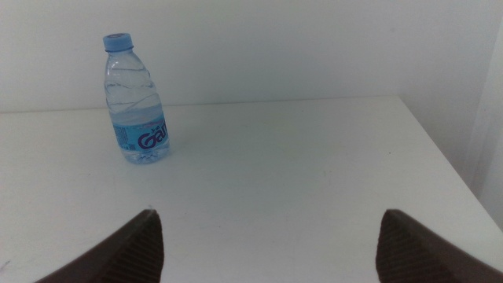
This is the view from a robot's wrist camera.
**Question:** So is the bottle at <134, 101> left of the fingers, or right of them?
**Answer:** left

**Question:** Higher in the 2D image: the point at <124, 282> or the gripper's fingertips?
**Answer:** the gripper's fingertips

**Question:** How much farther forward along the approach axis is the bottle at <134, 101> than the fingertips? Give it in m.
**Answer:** 0.331 m

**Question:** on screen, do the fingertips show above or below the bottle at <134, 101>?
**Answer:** below

